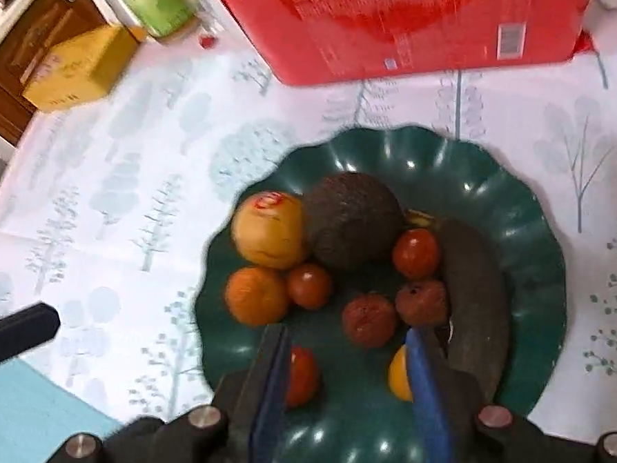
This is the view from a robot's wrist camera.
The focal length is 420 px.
<question>how wide the avocado @ (351,214) is?</question>
<answer>5.8cm.</answer>
<question>Could you estimate how far the small yellow fruit @ (267,226) is from the camera?</question>
<answer>25.8cm.</answer>
<question>Need depth of the dark green scalloped plate @ (355,438) from the camera.</question>
<answer>23.4cm.</answer>
